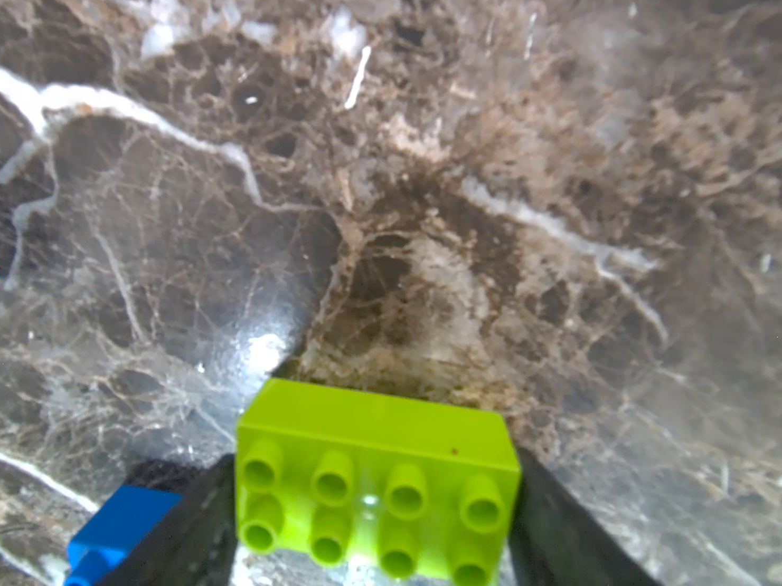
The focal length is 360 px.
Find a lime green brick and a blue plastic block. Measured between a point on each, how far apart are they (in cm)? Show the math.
Lime green brick: pixel (374, 479), depth: about 7.8 cm
Blue plastic block: pixel (135, 508), depth: about 10.6 cm
Difference across the image: about 7.5 cm
Depth difference = 10.6 - 7.8 = 2.8 cm
Distance = sqrt(difference across the image^2 + depth difference^2) = sqrt(7.5^2 + 2.8^2) = 8.0 cm
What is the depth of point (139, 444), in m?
0.109
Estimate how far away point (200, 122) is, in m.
0.085
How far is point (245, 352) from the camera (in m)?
0.098
